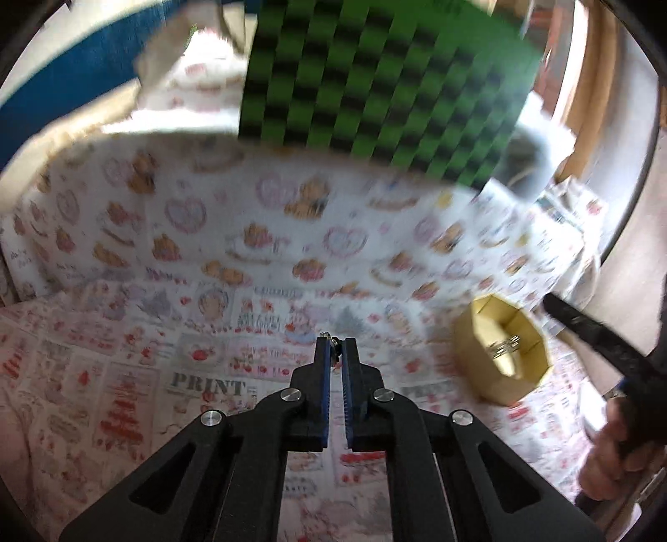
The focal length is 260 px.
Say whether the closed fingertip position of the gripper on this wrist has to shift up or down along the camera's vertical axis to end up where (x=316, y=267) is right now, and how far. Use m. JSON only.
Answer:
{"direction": "up", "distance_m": 0.044}

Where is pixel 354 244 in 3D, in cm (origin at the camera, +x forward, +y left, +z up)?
(21.6, -2.0, 2.8)

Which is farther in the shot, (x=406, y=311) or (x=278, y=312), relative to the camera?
(x=406, y=311)

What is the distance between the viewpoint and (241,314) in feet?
0.672

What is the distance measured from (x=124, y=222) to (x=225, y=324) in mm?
128

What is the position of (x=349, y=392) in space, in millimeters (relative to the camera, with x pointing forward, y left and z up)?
(82, -6, -39)

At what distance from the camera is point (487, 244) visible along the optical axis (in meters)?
0.232

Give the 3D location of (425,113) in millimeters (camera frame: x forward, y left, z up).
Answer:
(120, -54, 96)

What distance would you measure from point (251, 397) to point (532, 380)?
287 millimetres

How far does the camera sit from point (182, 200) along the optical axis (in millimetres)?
162

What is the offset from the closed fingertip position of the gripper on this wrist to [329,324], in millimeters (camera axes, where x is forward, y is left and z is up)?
(93, 2, -5)

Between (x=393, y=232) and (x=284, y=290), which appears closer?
(x=393, y=232)

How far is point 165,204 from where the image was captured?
0.161 metres

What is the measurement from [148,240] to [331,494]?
240 millimetres

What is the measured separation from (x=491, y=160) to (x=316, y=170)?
12.6 centimetres

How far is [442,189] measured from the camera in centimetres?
18.1

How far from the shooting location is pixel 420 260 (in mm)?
236

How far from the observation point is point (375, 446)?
0.218 ft

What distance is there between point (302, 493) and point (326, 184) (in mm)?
207

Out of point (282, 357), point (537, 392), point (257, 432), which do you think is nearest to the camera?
point (257, 432)

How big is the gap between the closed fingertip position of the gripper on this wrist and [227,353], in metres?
0.092

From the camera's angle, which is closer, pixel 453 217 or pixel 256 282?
pixel 453 217

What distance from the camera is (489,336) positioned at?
25.8 centimetres

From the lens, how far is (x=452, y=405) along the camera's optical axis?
186 millimetres

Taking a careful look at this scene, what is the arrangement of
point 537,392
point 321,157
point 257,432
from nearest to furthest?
point 257,432, point 321,157, point 537,392

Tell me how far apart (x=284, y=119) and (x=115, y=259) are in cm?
20.9

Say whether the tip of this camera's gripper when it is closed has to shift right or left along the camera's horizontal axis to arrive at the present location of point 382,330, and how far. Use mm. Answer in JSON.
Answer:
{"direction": "right", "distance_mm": 48}
